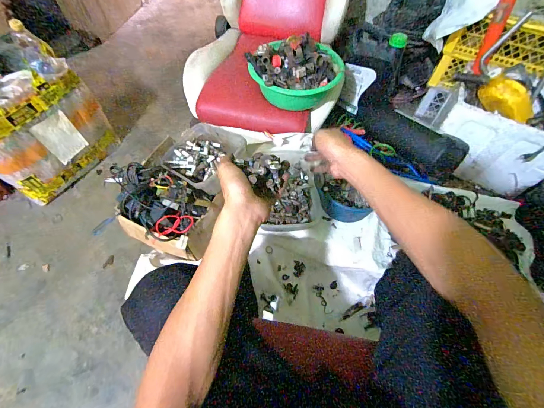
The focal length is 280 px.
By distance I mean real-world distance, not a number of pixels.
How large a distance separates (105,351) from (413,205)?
2.524ft

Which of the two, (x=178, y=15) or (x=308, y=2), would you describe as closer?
(x=308, y=2)

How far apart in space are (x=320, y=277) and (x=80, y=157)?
83.8 cm

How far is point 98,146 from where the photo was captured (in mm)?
942

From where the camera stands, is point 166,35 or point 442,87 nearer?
point 442,87

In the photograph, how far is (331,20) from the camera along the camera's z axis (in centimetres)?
101.5

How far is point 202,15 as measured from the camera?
1.497m

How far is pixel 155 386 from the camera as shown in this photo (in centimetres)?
28.1

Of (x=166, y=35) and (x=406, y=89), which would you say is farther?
(x=166, y=35)

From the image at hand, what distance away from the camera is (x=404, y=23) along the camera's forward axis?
0.905 metres

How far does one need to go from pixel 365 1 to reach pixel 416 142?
76.4 cm

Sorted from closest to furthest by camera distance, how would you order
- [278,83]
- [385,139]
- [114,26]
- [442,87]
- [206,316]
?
[206,316] → [278,83] → [385,139] → [442,87] → [114,26]

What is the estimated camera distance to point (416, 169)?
838 mm

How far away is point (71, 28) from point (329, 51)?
1.162 m

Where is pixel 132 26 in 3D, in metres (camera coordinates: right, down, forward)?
(-0.693, -0.883, 1.407)

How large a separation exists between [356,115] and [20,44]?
1054 mm

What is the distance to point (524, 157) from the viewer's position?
0.813m

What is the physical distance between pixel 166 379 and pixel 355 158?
13.58 inches

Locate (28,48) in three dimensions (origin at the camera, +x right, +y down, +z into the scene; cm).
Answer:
(-69.0, -44.1, 80.2)

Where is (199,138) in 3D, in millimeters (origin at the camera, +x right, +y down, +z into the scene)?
(-213, -193, 831)

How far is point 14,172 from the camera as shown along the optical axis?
0.764 meters

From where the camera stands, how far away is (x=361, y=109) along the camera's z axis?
103.7 cm

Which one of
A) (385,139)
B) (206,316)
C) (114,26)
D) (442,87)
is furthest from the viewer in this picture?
(114,26)
